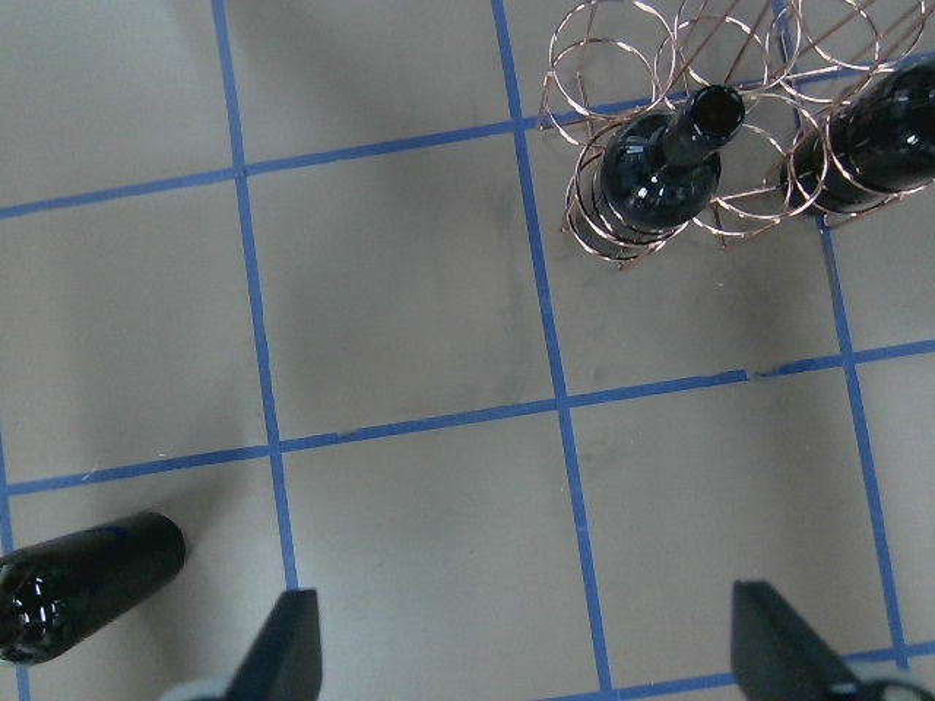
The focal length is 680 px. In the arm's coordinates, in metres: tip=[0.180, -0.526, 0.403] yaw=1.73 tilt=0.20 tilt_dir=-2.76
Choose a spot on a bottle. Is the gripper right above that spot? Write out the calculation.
Bottle: at (66, 584)
Going straight down, the gripper lands at: (510, 471)
Offset right in the picture: about -0.277 m
Offset up in the picture: about -0.056 m
Picture right, in the arm's axes = (cos(yaw), sin(yaw)) = (cos(1.73), sin(1.73)) = (-0.159, 0.987)
Picture up, in the arm's axes = (-sin(yaw), cos(yaw)) = (-0.987, -0.159)
Move = offset right * picture right + offset up * picture up = -0.277 * (-0.159, 0.987) + (-0.056) * (-0.987, -0.159) = (0.099, -0.264) m
Target = tip + move = (0.180, -0.526) + (0.099, -0.264) = (0.279, -0.790) m
Distance to move = sqrt(0.099^2 + (-0.264)^2) = 0.282 m
Lined up (within 0.02 m)? 0.282 >= 0.02, so no
